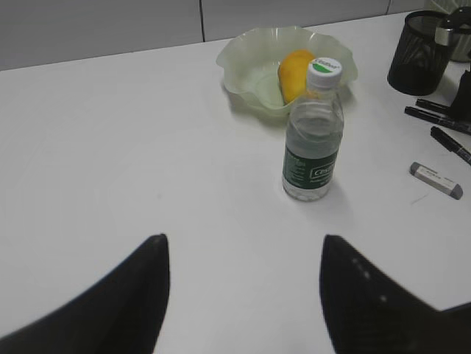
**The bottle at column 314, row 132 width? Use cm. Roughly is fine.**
5

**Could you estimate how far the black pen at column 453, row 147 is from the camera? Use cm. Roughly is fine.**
48

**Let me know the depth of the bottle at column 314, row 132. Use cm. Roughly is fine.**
36

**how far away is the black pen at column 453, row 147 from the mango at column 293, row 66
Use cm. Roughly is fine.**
24

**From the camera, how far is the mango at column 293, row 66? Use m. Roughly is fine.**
0.54

